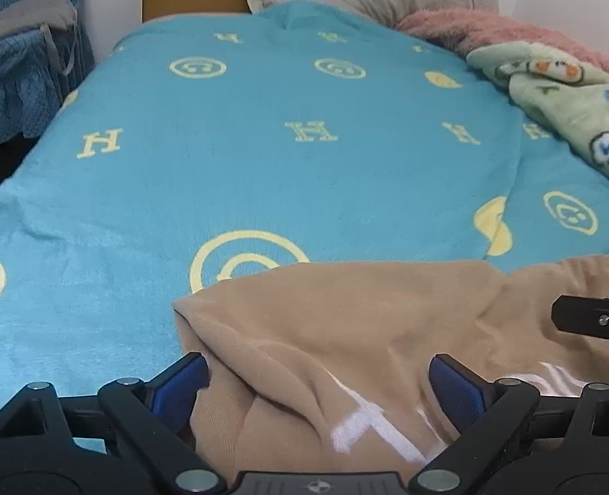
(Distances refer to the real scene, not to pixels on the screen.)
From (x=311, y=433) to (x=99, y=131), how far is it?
0.326 meters

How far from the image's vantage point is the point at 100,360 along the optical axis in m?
0.168

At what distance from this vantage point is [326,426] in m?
0.137

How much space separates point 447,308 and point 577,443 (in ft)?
0.416

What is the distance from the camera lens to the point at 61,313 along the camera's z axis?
0.608 feet

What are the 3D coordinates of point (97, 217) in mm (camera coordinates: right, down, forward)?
(-135, -20, 244)

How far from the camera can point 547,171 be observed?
45.1 centimetres

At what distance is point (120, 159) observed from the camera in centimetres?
30.1

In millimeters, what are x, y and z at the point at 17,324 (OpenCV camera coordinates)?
(-150, 38, 175)

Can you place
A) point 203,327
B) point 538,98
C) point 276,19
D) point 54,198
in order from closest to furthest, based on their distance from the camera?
1. point 203,327
2. point 54,198
3. point 538,98
4. point 276,19

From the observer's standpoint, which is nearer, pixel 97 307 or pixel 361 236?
pixel 97 307

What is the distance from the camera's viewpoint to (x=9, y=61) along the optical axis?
22.60 inches

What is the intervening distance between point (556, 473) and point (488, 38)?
82.6cm

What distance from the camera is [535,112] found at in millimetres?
569

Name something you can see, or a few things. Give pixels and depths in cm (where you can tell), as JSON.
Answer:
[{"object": "tan garment", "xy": [360, 319]}, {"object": "turquoise bedspread", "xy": [217, 164], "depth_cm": 30.7}]

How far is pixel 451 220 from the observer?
0.297m

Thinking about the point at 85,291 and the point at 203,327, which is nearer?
the point at 203,327

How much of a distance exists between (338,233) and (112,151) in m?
0.200
